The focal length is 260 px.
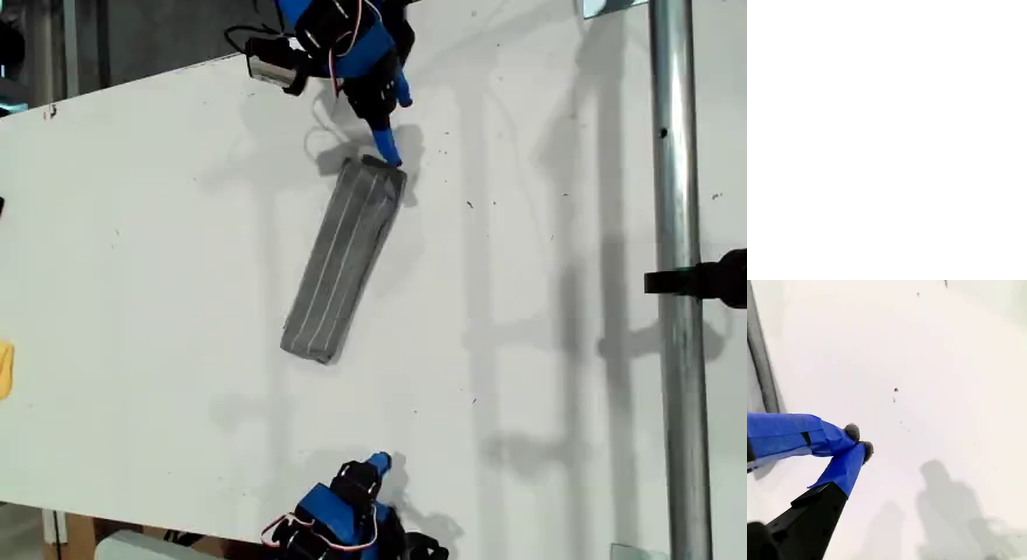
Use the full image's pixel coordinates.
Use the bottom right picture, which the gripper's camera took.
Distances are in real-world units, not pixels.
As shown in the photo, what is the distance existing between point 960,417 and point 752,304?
0.31 m

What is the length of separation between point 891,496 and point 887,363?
117mm

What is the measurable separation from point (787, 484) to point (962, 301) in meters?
0.26

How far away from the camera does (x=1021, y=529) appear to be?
7.29 inches

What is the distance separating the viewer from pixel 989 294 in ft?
0.64

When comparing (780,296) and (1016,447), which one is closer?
(1016,447)

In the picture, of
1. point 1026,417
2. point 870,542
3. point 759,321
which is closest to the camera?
point 1026,417

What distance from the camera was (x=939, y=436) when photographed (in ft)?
0.69

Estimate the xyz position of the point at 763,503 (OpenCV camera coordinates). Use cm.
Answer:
(-15.6, 10.5, 33.2)

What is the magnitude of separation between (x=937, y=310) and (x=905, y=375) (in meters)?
0.06

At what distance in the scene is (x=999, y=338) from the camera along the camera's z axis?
0.629 feet

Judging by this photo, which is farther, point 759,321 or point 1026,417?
point 759,321

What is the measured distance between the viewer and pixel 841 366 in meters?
0.26

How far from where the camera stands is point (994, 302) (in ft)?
0.64

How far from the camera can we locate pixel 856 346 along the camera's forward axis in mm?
250

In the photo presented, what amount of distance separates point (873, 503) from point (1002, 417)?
13.3 cm

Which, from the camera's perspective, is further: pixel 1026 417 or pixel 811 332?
pixel 811 332

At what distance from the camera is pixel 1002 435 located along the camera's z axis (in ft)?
0.63

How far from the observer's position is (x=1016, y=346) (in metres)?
0.19

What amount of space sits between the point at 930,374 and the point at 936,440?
5.4 cm

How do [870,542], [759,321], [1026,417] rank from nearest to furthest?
[1026,417], [870,542], [759,321]

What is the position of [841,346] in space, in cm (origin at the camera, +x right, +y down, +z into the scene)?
(-4.5, -7.3, 25.9)

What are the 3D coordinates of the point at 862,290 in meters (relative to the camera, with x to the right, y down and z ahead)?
(-0.023, -0.122, 0.249)
